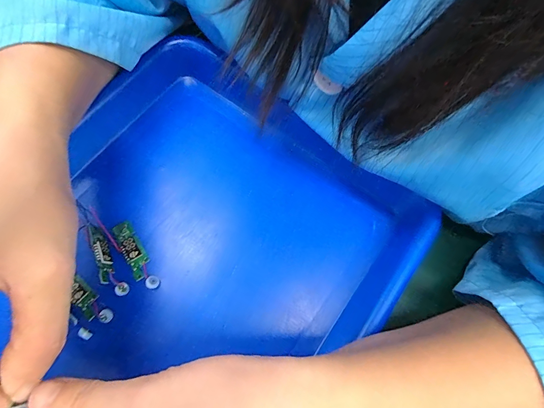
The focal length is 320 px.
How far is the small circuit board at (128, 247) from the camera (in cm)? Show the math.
Opposite edges: (117, 224), (145, 278)
Real size ≈ 4.1 cm
Apparent size = √((145 − 117)² + (278 − 224)²) = 61 px
Depth = focal length × real size ÷ apparent size = 320 × 4.1 ÷ 61 = 21.5 cm
